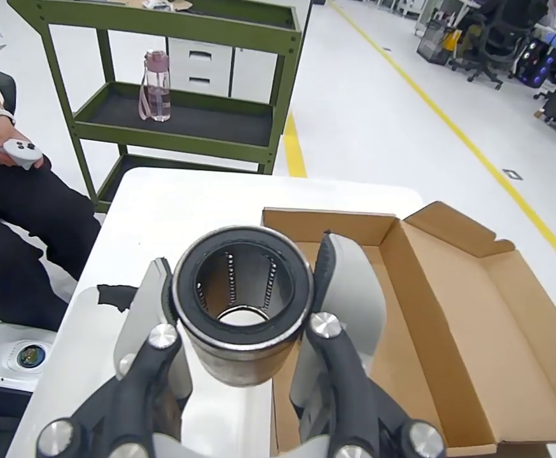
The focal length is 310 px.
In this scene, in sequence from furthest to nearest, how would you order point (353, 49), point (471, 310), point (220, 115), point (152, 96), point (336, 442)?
1. point (353, 49)
2. point (220, 115)
3. point (152, 96)
4. point (471, 310)
5. point (336, 442)

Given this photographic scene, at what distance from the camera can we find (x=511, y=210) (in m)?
1.74

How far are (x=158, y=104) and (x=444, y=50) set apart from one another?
3.69 metres

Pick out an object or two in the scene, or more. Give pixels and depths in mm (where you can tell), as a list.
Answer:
- green cart (162,18): 722 mm
- metal linear bearing (243,309)

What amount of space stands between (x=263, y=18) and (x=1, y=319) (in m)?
1.08

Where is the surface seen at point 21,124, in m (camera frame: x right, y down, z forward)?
(-1.443, -0.596, 1.607)

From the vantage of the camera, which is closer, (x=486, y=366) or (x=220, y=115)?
(x=486, y=366)

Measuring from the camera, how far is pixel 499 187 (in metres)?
1.89

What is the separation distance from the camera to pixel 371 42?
3.77 meters

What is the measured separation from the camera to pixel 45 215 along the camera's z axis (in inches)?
24.08

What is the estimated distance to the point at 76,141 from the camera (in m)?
0.93

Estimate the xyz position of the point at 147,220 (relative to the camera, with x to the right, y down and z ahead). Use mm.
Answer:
(-218, -15, 492)

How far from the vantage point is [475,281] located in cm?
47.5

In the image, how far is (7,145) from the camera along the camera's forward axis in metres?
0.56

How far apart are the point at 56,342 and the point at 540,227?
216.8 cm

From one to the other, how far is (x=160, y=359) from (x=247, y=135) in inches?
42.08

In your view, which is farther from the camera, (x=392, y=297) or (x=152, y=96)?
(x=152, y=96)

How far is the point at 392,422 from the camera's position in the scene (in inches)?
2.79
